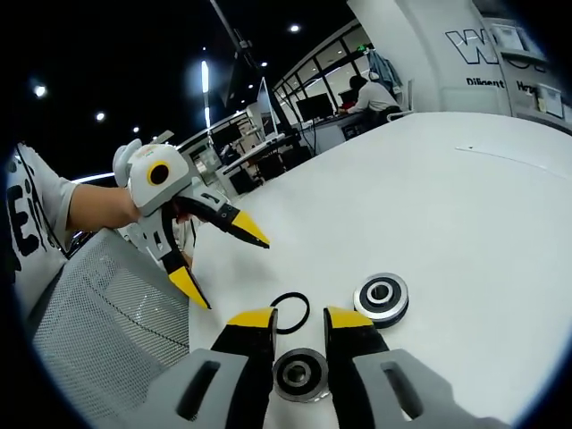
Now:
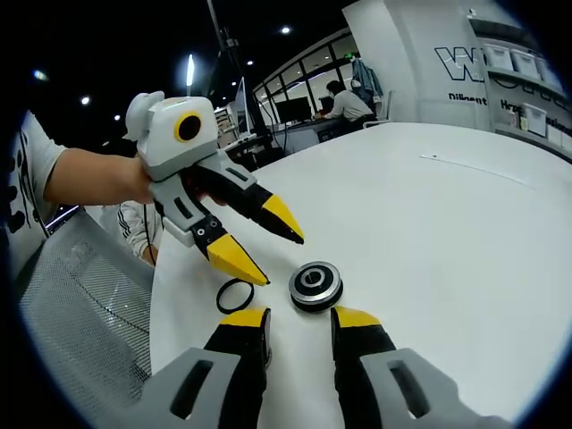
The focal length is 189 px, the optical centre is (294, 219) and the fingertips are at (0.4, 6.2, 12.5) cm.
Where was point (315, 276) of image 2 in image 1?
[381, 290]
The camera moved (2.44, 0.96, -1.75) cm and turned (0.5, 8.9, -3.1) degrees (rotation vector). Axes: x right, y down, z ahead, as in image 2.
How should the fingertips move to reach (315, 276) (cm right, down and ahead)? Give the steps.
Match in image 1: (381, 290)
Lens distortion: too large to triangulate
Depth by eye: about 14.6 cm
Right of the camera: about 1.7 cm
Down from the camera: about 4.6 cm
From the fingertips = (right, down, depth) - fingertips = (1.7, 4.6, 14.6) - (0.4, 6.2, 12.5) = (1.3, -1.6, 2.1) cm
Between the fingers? no
